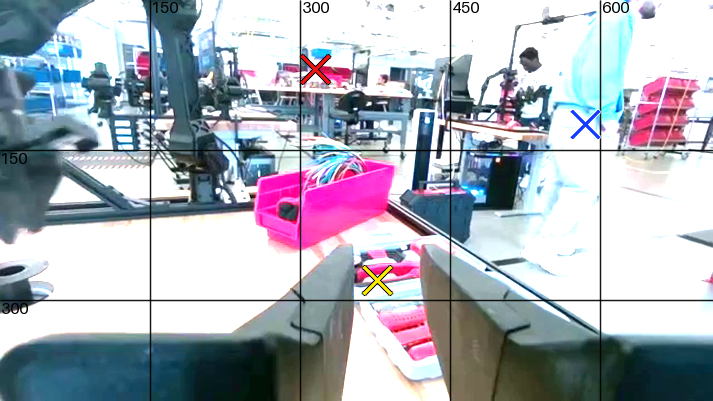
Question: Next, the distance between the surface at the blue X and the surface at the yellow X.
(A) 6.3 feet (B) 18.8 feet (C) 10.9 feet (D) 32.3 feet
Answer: A

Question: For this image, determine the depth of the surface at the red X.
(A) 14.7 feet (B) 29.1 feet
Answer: A

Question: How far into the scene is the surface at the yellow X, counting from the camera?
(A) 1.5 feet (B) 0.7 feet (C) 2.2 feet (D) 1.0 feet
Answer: A

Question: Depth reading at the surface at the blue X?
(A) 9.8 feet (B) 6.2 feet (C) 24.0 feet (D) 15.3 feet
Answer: B

